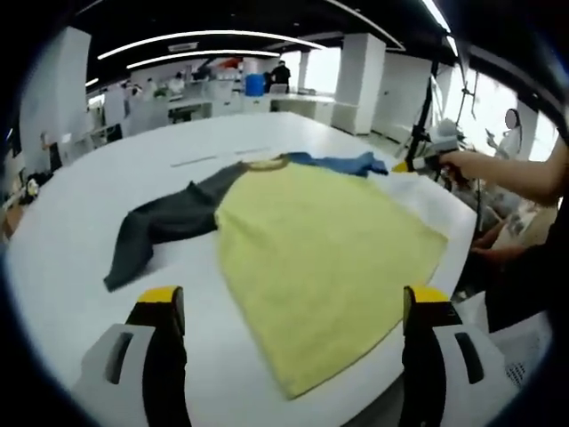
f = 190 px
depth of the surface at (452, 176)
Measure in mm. about 300 mm
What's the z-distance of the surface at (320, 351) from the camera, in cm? about 14.1 cm
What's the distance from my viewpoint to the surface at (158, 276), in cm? about 18.0 cm
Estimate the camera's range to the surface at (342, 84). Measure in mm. about 3659 mm
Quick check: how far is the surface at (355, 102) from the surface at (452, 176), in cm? about 414.3 cm
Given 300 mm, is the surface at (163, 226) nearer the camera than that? yes
